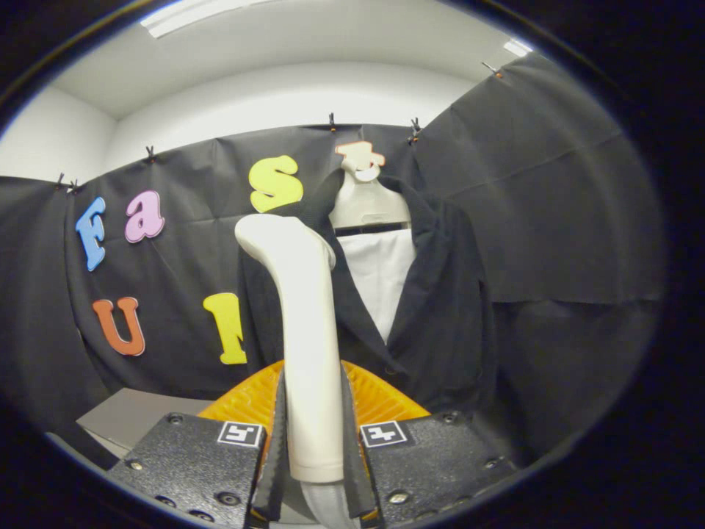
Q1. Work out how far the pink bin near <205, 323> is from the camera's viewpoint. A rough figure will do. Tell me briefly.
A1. I can't spot any pink bin.

Q2. Find a cream garment steamer. Give the pixel, then the depth in centimetres.
A2. <306, 324>, 12 cm

Q3. Point to the dark jacket.
A3. <440, 308>

